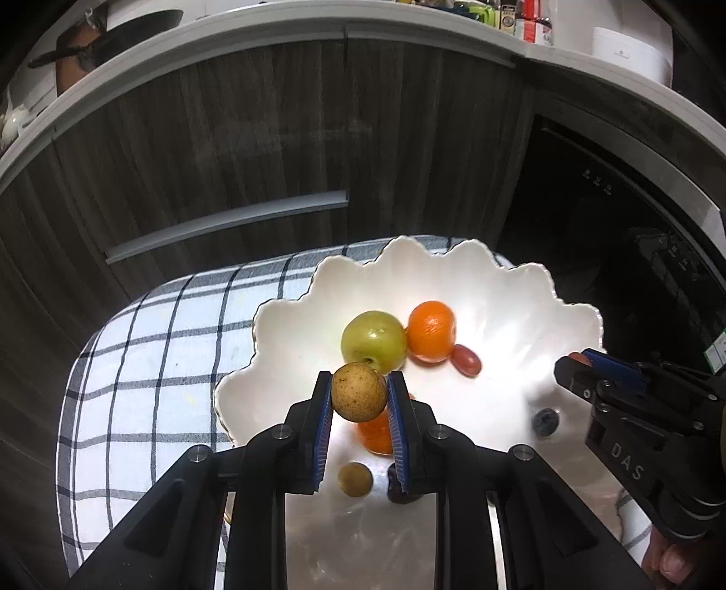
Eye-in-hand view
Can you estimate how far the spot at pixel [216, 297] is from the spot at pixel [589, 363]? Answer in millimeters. ~328 millimeters
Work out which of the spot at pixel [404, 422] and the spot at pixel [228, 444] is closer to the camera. The nearer one is the spot at pixel [404, 422].
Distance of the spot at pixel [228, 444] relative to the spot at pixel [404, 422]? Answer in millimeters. That's roughly 159 millimeters.
